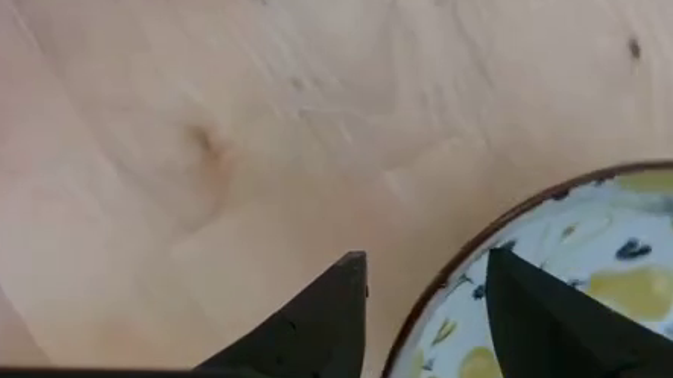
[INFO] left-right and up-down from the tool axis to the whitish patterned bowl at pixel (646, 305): right 2.8 inches, down 1.2 inches
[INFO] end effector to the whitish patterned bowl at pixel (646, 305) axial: 1.2 inches
